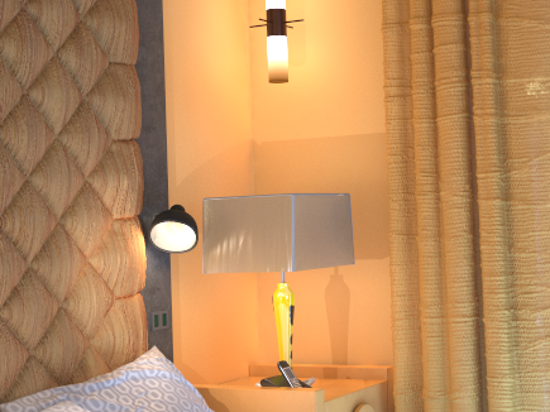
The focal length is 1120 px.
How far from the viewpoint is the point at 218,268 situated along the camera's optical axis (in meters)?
4.45

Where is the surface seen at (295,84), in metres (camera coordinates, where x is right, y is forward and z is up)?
(0.09, 5.07, 0.55)

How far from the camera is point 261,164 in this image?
5.17 m

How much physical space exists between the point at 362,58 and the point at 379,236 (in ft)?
2.58

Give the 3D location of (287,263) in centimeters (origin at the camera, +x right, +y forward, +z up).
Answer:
(5, 428, -22)

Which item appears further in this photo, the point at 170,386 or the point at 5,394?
the point at 170,386

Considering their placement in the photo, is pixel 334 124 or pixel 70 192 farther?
pixel 334 124

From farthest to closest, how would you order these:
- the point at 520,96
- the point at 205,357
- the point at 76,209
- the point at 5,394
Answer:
the point at 205,357 → the point at 520,96 → the point at 76,209 → the point at 5,394

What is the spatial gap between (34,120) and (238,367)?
1.66m

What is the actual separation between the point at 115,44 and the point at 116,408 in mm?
1343

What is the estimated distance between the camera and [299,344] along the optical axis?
507cm

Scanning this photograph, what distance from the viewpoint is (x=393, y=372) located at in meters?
4.61

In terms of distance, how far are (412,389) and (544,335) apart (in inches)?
23.9

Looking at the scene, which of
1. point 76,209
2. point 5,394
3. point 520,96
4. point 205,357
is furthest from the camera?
point 205,357

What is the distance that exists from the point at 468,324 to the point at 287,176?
1154mm

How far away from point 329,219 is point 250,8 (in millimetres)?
1229

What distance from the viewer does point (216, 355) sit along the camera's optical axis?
491cm

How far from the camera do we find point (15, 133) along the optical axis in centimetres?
382

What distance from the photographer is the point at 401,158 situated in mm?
4599

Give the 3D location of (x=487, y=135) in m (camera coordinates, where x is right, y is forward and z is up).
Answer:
(0.84, 4.36, 0.28)

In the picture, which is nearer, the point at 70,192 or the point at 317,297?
the point at 70,192

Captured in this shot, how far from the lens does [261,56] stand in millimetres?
5169

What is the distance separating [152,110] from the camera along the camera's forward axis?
450 cm
